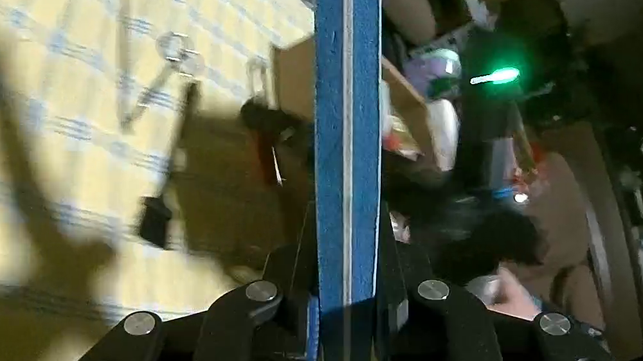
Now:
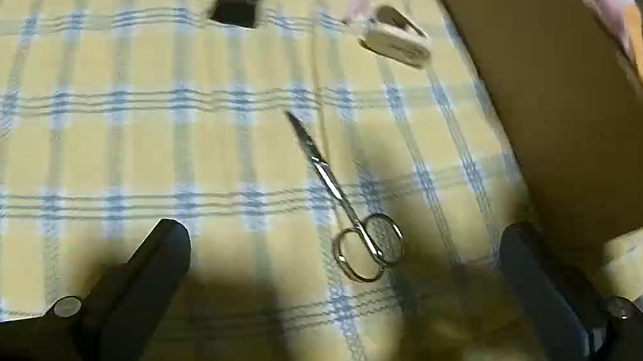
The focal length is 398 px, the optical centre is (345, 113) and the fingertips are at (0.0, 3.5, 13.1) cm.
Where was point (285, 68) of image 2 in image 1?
[183, 298]
